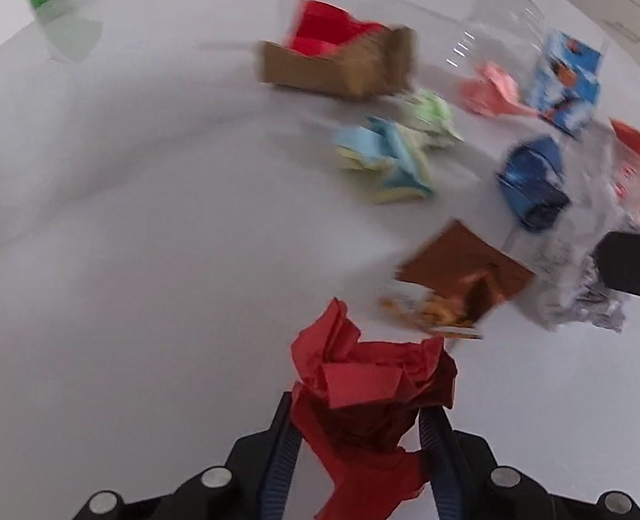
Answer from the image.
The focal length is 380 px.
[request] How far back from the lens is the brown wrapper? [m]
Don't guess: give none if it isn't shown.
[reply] roughly 0.161 m
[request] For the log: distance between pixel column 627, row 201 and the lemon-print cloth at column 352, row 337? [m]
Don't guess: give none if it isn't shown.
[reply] none
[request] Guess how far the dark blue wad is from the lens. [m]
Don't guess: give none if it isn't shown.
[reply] roughly 0.180 m
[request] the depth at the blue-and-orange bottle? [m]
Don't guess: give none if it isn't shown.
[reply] none
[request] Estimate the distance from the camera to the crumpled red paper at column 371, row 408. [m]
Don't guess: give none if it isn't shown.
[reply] roughly 0.090 m
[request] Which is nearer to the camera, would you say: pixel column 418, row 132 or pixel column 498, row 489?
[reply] pixel column 498, row 489
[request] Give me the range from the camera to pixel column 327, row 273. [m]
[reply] roughly 0.176 m
